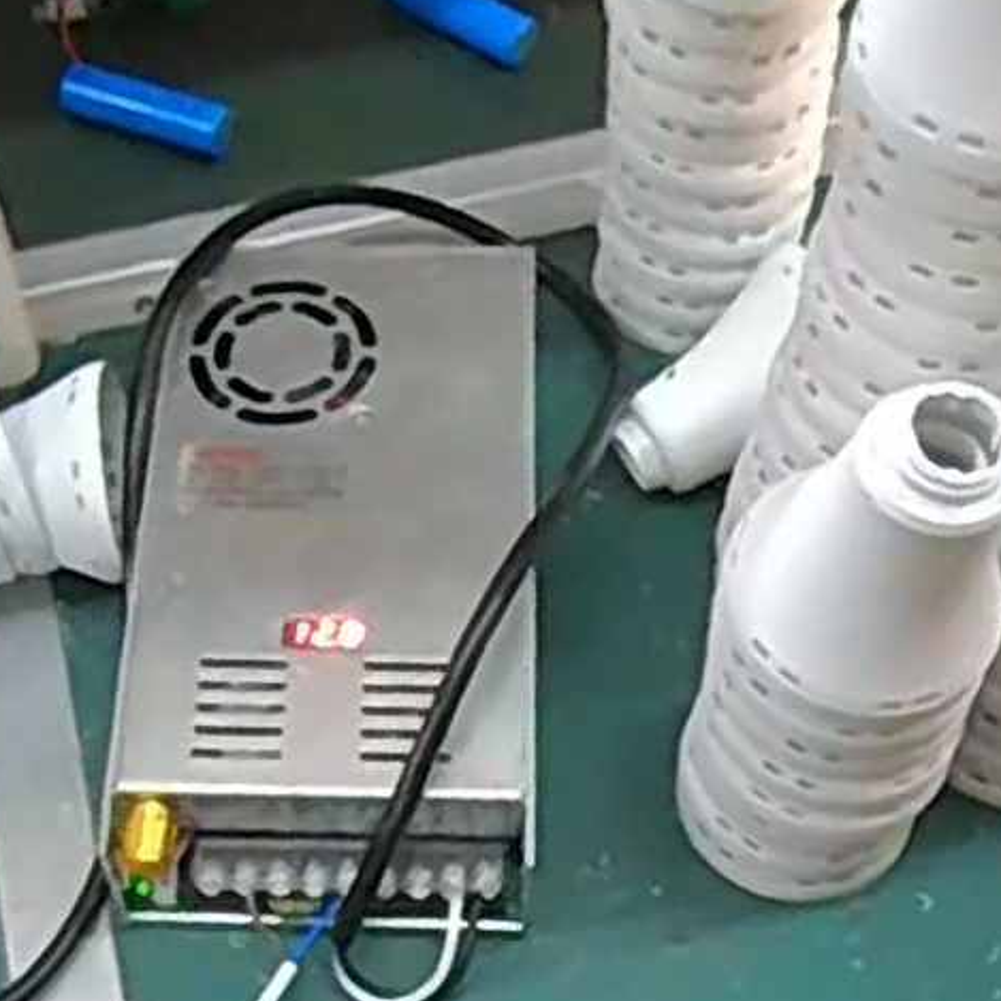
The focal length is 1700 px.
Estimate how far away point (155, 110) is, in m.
0.627
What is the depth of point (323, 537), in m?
0.487
